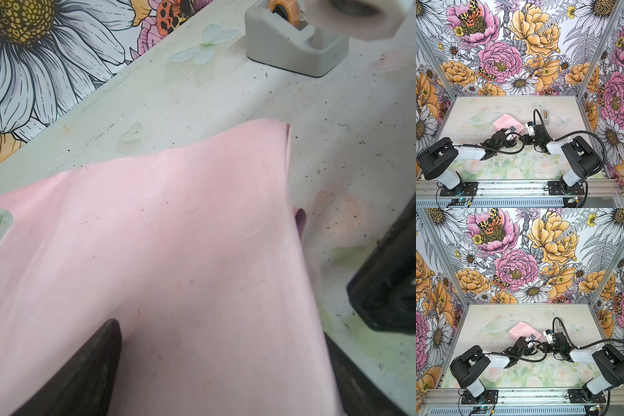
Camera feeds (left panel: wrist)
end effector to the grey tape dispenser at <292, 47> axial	23.5 cm
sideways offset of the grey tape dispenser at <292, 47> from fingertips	right: 9.3 cm
